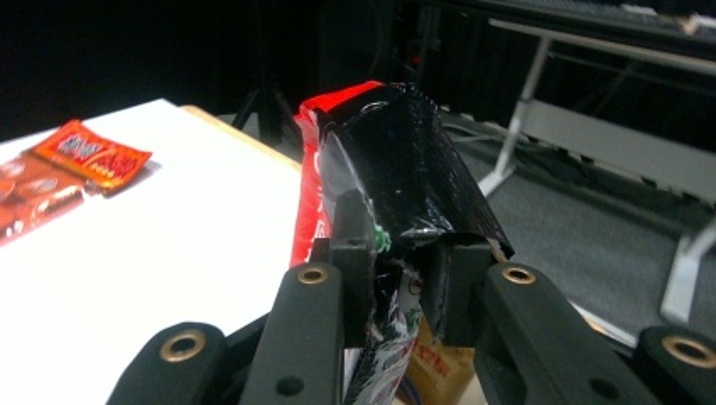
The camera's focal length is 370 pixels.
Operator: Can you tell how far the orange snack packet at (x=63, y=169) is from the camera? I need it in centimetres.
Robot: I'd say 48.4 centimetres.
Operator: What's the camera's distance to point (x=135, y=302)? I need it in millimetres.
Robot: 350 millimetres or so.
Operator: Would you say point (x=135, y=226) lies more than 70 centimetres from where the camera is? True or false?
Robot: false
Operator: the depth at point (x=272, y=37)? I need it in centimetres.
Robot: 152.2 centimetres or so.
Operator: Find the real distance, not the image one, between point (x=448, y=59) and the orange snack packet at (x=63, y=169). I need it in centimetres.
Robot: Just about 198.6 centimetres.
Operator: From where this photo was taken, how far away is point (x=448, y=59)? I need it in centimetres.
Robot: It's about 207.2 centimetres away.
